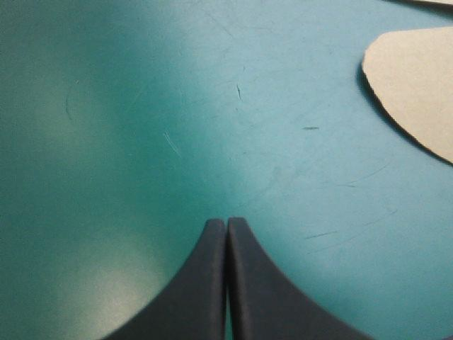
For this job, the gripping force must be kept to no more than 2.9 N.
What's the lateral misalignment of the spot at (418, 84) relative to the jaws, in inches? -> right 4.3 in
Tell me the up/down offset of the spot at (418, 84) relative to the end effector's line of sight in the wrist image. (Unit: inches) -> up 1.5 in
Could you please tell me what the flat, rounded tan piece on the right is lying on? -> On the scratched teal surface.
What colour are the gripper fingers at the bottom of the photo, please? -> The gripper fingers are dark grey, nearly black.
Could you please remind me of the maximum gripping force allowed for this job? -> The maximum gripping force allowed is 2.9 N.
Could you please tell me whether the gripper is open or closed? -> It looks closed.
